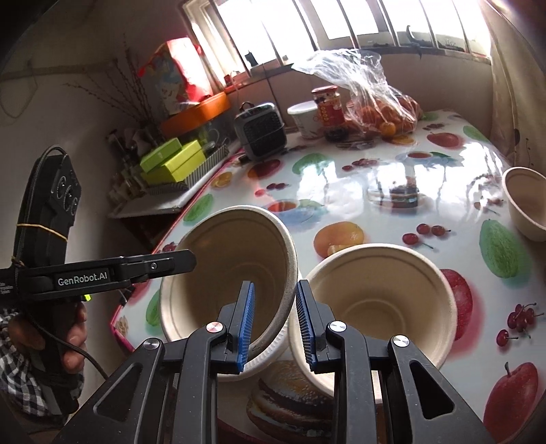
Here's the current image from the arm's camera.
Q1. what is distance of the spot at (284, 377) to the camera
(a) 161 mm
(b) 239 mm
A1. (a) 161 mm

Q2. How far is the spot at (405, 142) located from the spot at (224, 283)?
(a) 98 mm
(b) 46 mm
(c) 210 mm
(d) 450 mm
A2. (d) 450 mm

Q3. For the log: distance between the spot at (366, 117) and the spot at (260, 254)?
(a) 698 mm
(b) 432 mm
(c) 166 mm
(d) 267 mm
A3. (b) 432 mm

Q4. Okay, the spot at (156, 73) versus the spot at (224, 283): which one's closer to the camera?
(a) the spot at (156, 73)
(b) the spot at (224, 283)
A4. (b) the spot at (224, 283)

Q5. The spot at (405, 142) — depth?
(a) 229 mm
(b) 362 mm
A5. (b) 362 mm

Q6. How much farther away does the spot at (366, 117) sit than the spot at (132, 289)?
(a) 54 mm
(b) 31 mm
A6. (a) 54 mm

